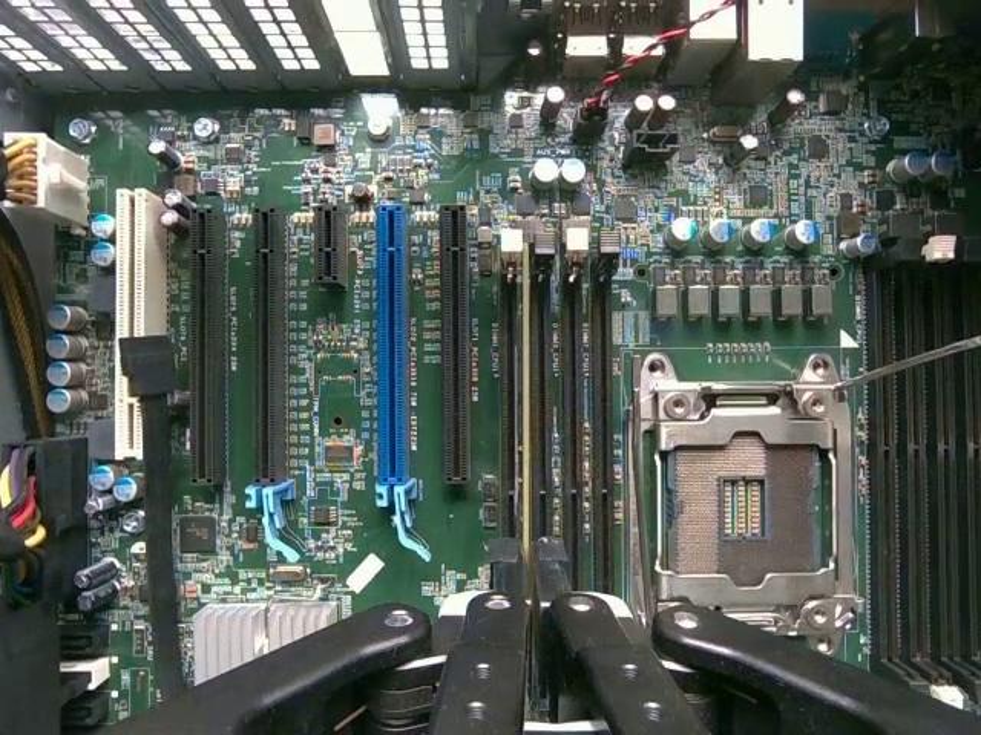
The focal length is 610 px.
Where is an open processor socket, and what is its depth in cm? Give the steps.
Position in the image: (744, 496)
Edges: (633, 503), (853, 503)
Span in the image = 853 − 633 = 220 px
Physical span ≈ 7.5 cm
Depth = focal length × physical span ÷ span in the image = 610 × 7.5 ÷ 220 = 20.8 cm
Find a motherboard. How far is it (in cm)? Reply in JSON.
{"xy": [330, 352], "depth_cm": 20.6}
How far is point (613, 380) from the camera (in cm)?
20.7
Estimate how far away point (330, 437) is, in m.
0.205
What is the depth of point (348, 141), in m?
0.207
